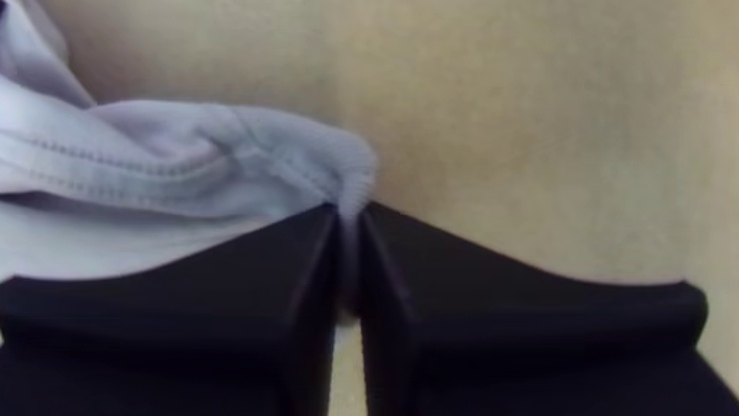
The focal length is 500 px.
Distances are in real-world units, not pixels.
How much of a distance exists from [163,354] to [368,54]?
10.2cm

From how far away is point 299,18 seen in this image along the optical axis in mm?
121

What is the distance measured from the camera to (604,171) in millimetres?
143

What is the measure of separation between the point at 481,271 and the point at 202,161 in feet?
0.245

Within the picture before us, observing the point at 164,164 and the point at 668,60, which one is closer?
the point at 164,164

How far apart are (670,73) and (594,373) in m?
0.140

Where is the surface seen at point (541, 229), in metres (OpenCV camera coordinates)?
(0.051, 0.008, 0.143)

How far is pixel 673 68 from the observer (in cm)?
14.3

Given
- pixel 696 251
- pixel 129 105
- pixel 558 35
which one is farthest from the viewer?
pixel 696 251

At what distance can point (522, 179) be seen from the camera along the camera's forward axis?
139 mm

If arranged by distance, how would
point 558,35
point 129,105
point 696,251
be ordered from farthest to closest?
1. point 696,251
2. point 558,35
3. point 129,105

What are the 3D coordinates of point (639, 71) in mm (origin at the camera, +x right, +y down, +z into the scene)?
(88, -39, 140)

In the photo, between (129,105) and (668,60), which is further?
(668,60)

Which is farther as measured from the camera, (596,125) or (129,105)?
(596,125)

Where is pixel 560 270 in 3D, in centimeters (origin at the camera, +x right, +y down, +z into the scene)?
(5.8, 2.2, 14.6)

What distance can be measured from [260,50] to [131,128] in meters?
0.039

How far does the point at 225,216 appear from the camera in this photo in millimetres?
120

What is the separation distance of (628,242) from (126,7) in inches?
6.59

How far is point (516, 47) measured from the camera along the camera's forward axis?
0.132 meters

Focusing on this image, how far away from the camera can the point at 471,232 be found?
0.139 metres

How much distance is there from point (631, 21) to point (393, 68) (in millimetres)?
82

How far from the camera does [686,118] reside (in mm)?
147

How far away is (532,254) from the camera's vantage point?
144 mm
